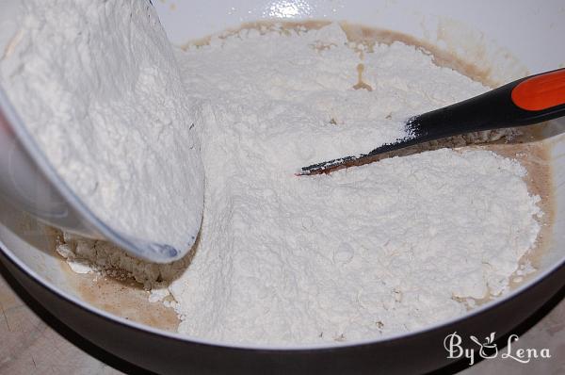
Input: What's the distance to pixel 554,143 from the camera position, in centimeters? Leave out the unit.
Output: 50.6
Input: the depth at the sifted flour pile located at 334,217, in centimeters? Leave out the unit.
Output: 45.6
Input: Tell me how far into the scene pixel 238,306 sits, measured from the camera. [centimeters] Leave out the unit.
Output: 41.9
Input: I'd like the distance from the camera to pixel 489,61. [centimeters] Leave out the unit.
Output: 55.4
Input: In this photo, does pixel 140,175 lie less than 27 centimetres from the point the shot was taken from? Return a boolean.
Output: False
